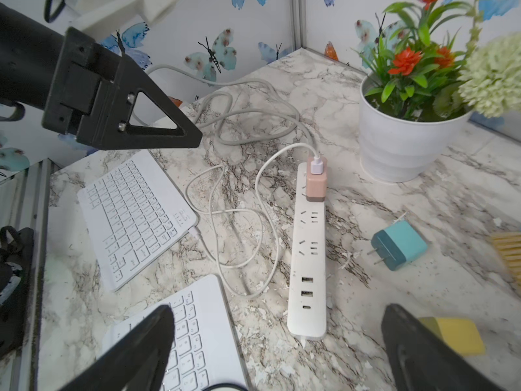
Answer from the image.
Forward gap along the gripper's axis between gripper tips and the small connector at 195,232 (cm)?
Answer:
21.0 cm
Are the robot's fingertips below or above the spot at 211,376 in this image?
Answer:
above
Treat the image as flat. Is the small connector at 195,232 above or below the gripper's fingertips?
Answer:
above
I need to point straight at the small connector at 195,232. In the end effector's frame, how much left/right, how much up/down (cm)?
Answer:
left 11.9 cm and down 10.9 cm
